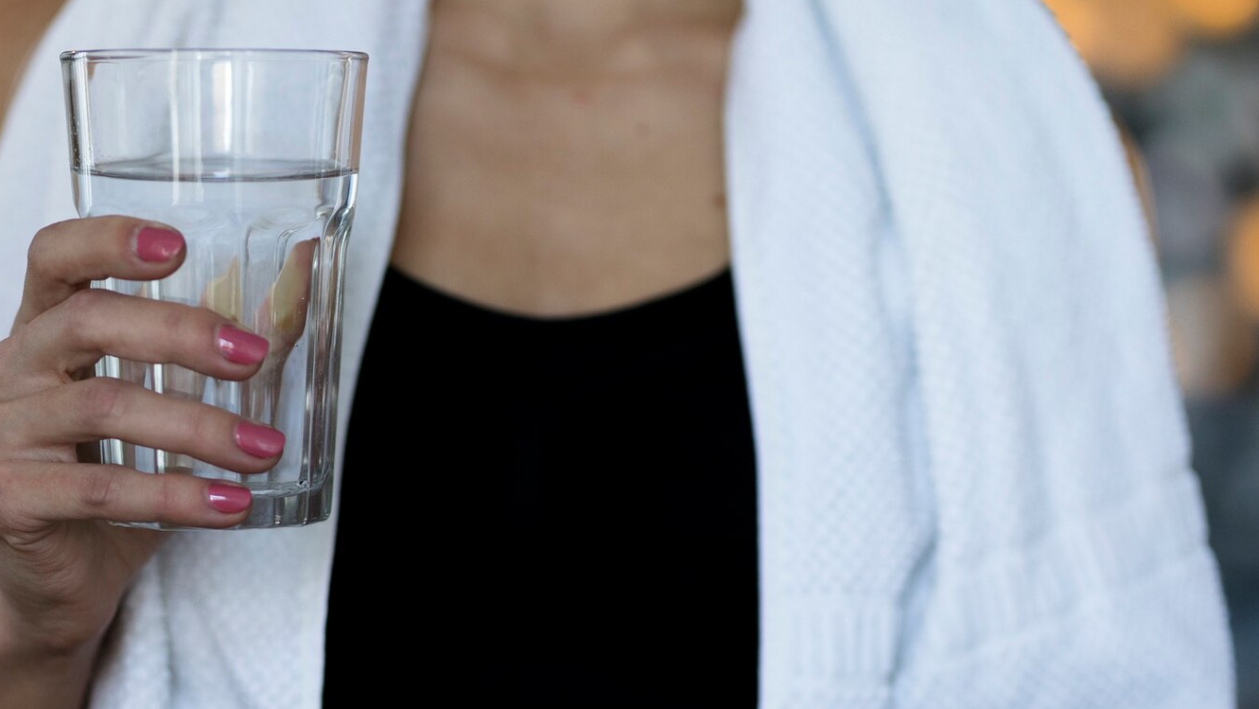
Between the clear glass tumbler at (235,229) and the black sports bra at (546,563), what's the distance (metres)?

0.220 m

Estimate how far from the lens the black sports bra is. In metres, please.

0.848 m

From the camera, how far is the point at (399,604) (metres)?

0.846 m

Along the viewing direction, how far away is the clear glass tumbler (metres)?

0.677 m

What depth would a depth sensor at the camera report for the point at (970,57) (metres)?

0.931 m

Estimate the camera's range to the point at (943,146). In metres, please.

0.899 m

